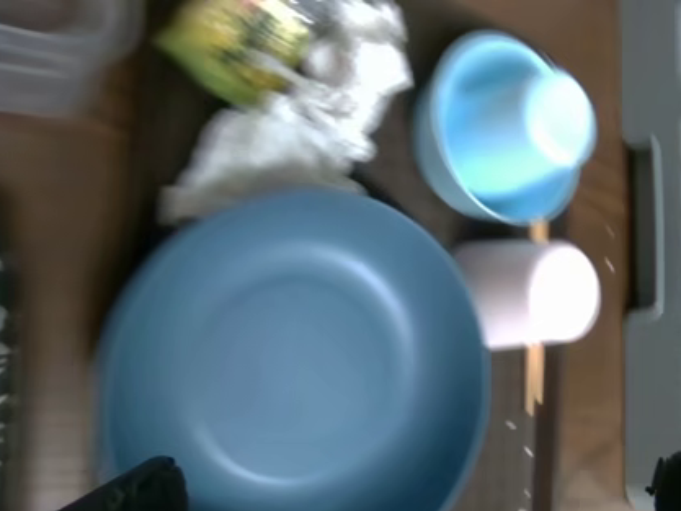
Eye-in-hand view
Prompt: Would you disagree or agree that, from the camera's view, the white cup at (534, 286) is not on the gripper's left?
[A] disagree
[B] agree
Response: B

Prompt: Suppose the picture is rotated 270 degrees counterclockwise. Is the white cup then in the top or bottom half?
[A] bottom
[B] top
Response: A

